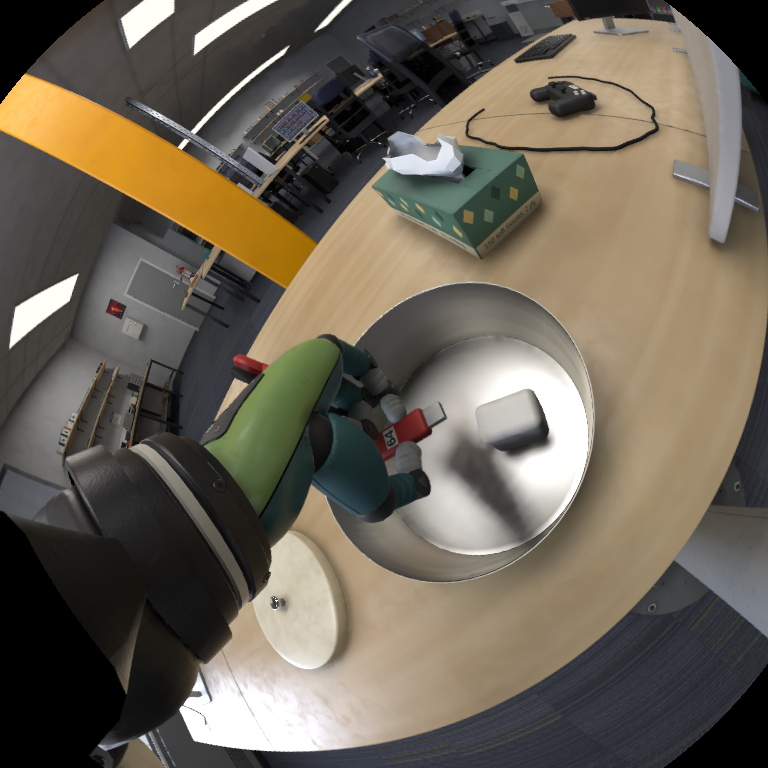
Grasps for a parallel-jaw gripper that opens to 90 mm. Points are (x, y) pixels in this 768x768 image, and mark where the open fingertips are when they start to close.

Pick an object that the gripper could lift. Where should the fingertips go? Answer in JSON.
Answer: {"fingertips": [[491, 382], [544, 471]]}

